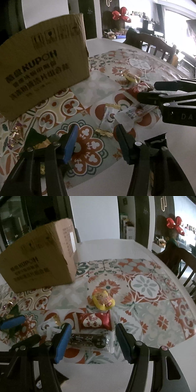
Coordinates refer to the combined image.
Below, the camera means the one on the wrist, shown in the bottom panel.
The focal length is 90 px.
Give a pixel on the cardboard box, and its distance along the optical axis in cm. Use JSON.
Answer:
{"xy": [39, 259], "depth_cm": 15.7}

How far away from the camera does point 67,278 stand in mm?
206

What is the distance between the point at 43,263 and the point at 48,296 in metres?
0.079

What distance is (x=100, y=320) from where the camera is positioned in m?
0.129

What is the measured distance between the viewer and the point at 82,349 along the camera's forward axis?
11.6cm

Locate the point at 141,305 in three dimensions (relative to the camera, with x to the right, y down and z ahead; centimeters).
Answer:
(8.3, 2.0, 16.1)

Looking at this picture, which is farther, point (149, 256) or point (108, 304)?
point (149, 256)

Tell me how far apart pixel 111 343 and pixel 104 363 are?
3.2cm

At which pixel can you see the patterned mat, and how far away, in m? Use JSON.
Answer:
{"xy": [149, 286], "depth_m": 0.194}

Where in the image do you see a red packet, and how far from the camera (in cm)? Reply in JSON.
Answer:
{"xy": [95, 321], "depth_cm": 12.8}

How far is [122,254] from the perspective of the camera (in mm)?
318

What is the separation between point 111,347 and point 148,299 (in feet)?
0.388

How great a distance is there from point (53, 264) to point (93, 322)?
141 mm

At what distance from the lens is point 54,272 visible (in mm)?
188

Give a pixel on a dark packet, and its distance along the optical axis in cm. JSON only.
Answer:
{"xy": [87, 341], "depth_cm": 11.1}

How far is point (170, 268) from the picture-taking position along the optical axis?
0.409 meters

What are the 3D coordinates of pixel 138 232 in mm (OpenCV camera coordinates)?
(1357, -2024, 2338)

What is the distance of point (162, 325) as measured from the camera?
127 mm

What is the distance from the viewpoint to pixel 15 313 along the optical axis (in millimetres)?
156

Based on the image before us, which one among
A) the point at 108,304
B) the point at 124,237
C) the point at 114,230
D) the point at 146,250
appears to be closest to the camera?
the point at 108,304

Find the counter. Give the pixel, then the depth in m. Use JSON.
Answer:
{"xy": [107, 245], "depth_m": 0.398}

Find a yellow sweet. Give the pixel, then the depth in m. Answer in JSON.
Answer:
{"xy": [102, 300], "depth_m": 0.157}
